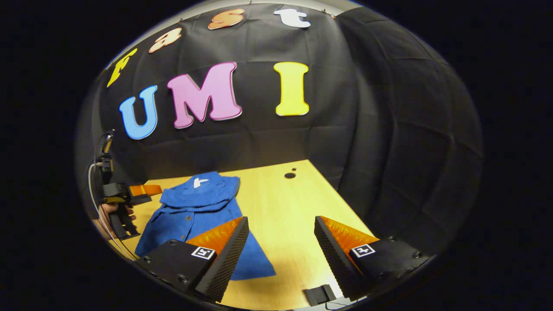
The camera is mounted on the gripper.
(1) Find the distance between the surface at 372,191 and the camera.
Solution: Estimated at 0.670 m.
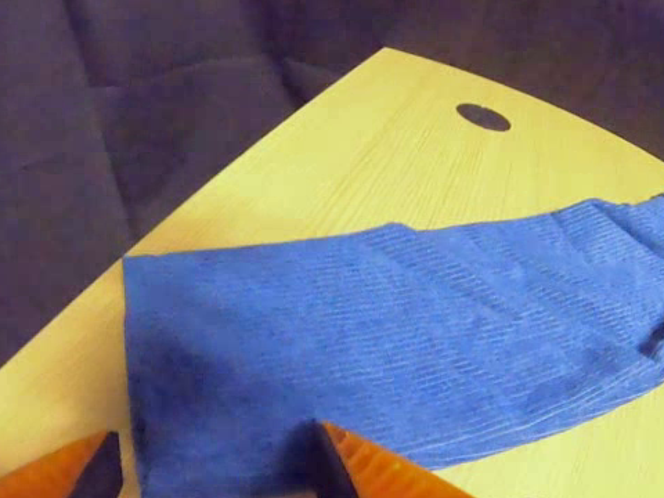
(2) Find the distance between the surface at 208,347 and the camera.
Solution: Estimated at 0.184 m.
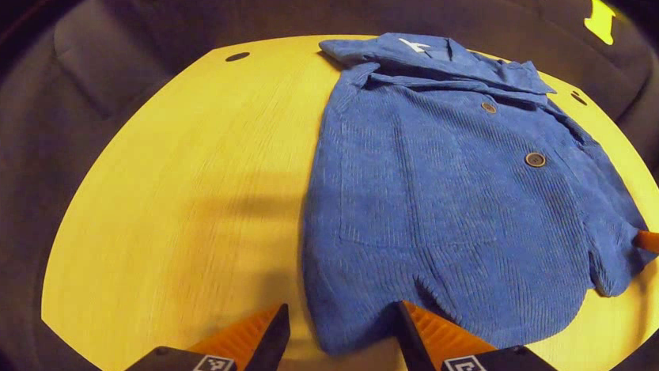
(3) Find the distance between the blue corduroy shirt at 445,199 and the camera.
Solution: Estimated at 0.179 m.
